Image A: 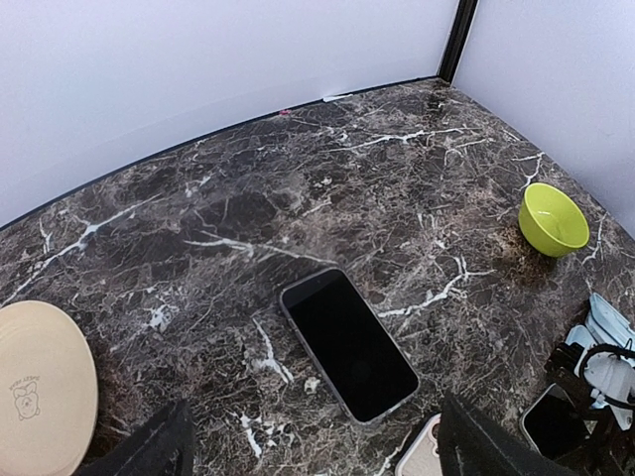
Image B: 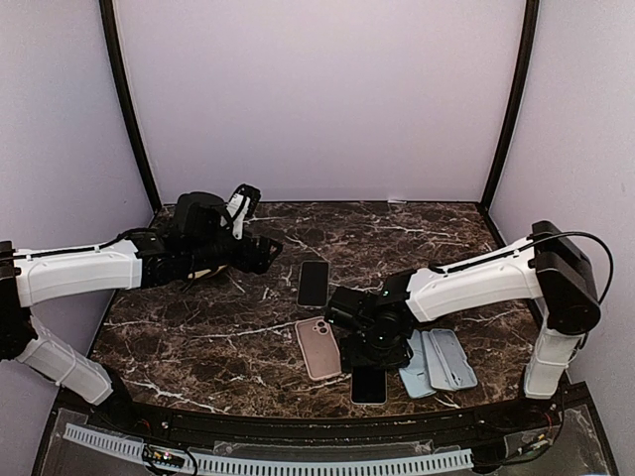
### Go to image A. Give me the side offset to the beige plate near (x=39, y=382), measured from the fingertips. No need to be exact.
Left 0.27 m

